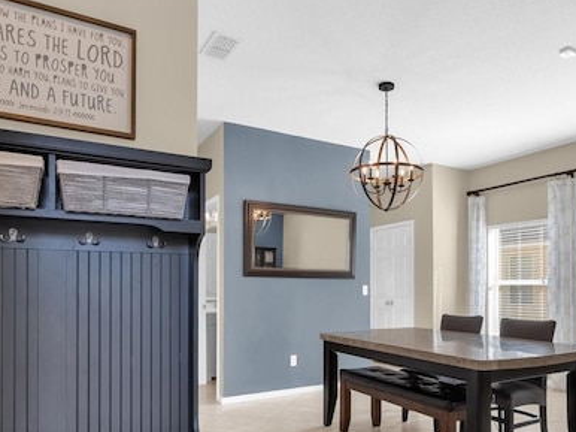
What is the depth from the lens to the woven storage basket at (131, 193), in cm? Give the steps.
Edges: (59, 184), (187, 197)
Real size parallel to the image plane: about 29.9 cm
Size in pixels = sqrt((187 - 59)^2 + (197 - 184)^2) = 129 px
Focal length: about 460 px
Depth = focal length * real size / size in pixels = 460 * 29.9 / 129 = 106.6 cm
